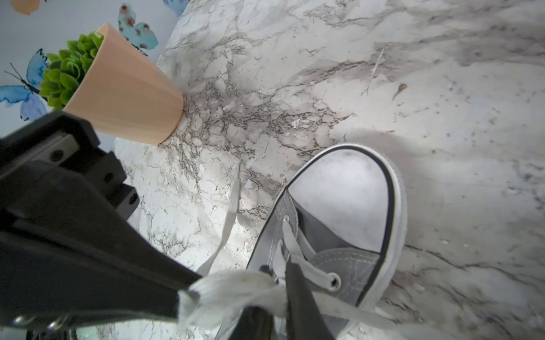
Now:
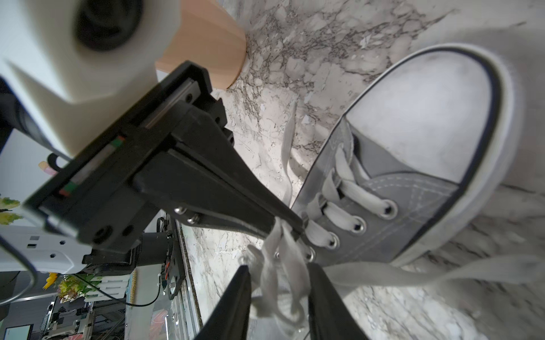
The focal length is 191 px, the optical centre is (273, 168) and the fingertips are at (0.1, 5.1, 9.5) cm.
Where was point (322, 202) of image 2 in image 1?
[274, 278]
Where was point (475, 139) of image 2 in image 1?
[384, 218]
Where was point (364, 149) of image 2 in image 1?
[307, 224]
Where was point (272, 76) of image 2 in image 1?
[212, 138]
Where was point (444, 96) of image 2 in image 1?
[360, 184]
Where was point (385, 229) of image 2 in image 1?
[334, 301]
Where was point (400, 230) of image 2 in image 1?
[345, 300]
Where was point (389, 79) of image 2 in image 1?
[319, 164]
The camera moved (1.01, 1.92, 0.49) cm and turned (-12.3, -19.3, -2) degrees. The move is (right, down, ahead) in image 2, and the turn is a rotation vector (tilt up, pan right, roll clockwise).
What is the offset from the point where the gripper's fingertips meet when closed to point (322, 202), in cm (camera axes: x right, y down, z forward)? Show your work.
Match in image 1: (274, 278)
Lens distortion: small, but non-square pixels can throw off triangulation
Estimated depth ≈ 11.5 cm
Right of the camera ≈ 2.9 cm
Down from the camera ≈ 1.9 cm
From the fingertips = (right, down, depth) − fingertips = (2.9, 1.9, 11.5) − (0.1, 5.1, 9.5) = (2.8, -3.2, 2.0) cm
Between the fingers? no
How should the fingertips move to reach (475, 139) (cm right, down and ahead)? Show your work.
Match in image 1: (384, 218)
Lens distortion: small, but non-square pixels can throw off triangulation
Estimated depth ≈ 7.9 cm
Right of the camera = (x − centre x) × depth / focal length = (475 − 273) × 7.9 / 191 = 8.4 cm
Down from the camera = (y − centre y) × depth / focal length = (139 − 168) × 7.9 / 191 = -1.2 cm
From the fingertips = (right, down, depth) − fingertips = (8.4, -1.2, 7.9) − (0.1, 5.1, 9.5) = (8.3, -6.3, -1.6) cm
Between the fingers? no
